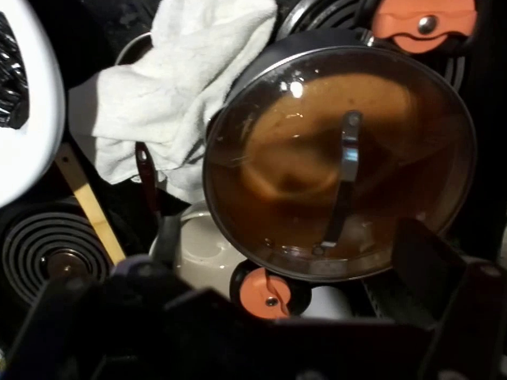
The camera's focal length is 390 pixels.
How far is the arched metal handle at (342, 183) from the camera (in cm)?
31.5
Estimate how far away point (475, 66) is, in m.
0.43
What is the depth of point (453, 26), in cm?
28.6
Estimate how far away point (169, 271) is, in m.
0.12
